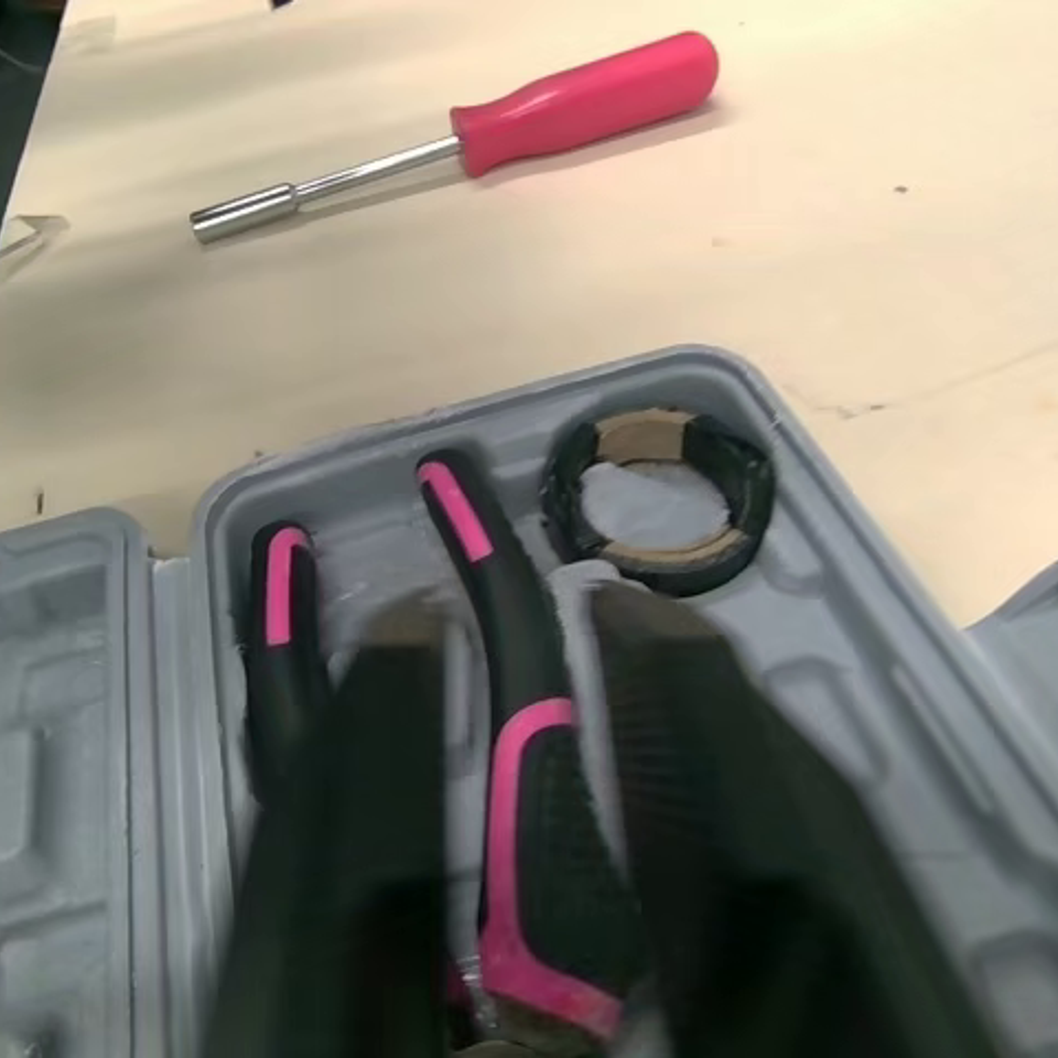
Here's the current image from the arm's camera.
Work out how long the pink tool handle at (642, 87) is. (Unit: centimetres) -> 8.5
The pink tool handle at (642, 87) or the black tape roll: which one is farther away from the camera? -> pink tool handle
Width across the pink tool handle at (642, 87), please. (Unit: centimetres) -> 2.2
